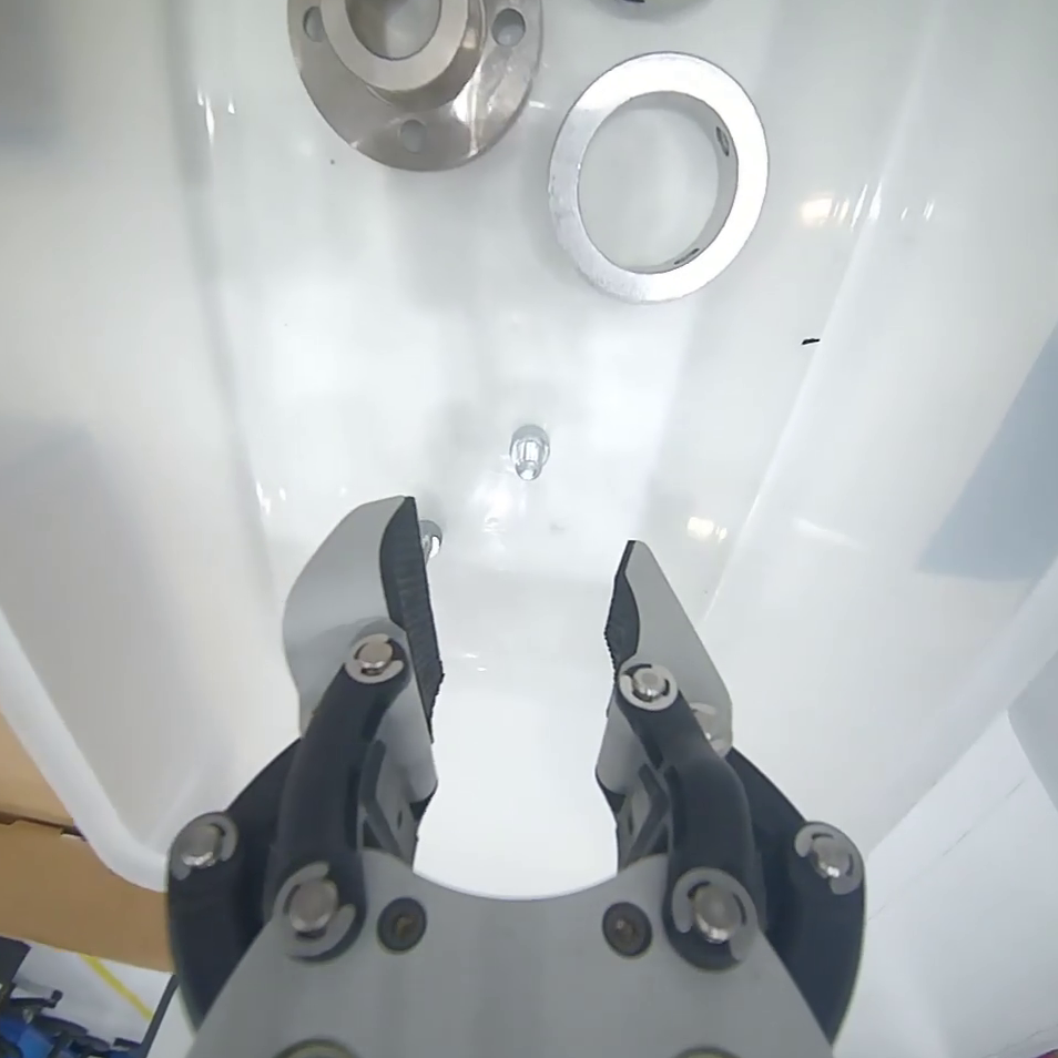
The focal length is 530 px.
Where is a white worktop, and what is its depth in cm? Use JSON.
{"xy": [154, 353], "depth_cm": 16.2}
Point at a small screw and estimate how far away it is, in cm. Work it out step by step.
Location: (527, 455)
Edges: (529, 424), (529, 480)
Apparent span = 480 - 424 = 56 px
Real span ≈ 1.9 cm
Depth = focal length · real span / apparent span = 530 · 1.9 / 56 = 18.0 cm
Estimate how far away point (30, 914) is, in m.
0.309
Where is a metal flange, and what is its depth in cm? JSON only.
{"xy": [414, 59], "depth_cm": 10.2}
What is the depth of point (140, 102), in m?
0.125
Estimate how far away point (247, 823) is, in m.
0.073
